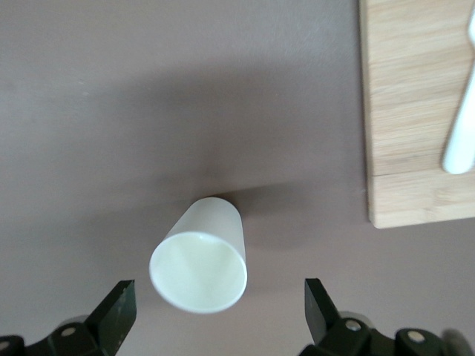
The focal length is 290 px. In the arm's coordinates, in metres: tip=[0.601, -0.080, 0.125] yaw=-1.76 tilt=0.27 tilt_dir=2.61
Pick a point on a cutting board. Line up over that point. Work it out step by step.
Cutting board: pixel (416, 47)
Going straight down, the gripper lands at: (230, 234)
Error right in the image ≈ 0.135 m
Error up in the image ≈ 0.128 m
Image right, in the arm's axes = (cos(yaw), sin(yaw)) = (cos(-1.76), sin(-1.76)) = (-0.188, -0.982)
Image up, in the arm's axes = (-sin(yaw), cos(yaw)) = (0.982, -0.188)
Move = error right · image right + error up · image up = 0.135 · (-0.188, -0.982) + 0.128 · (0.982, -0.188) = (0.100, -0.157) m
Goal = tip + move = (0.601, -0.080) + (0.100, -0.157) = (0.701, -0.237) m
Length of the move = √(0.100² + (-0.157)²) = 0.186 m
Lined up to begin with (within 0.02 m)? 0.186 ≥ 0.02, so no
